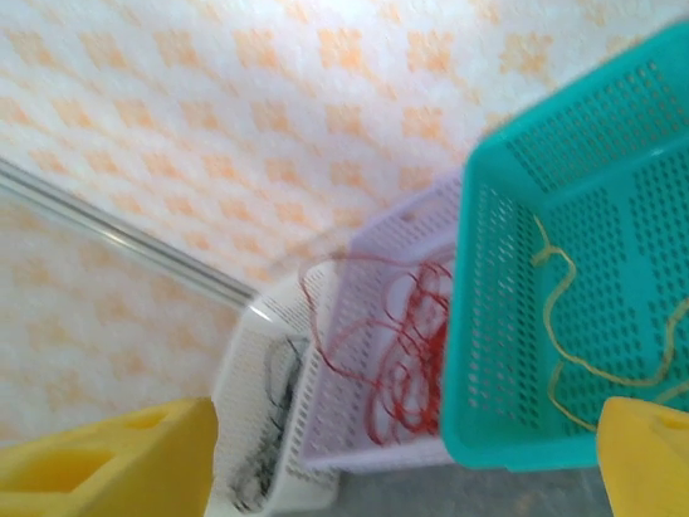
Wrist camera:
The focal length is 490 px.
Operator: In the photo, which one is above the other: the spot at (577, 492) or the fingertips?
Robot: The fingertips.
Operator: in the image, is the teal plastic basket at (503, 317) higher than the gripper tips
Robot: Yes.
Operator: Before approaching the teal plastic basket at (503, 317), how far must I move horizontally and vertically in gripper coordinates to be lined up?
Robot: Right by 91 millimeters, down by 201 millimeters.
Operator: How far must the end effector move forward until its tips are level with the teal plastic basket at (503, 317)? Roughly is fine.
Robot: About 317 millimeters.
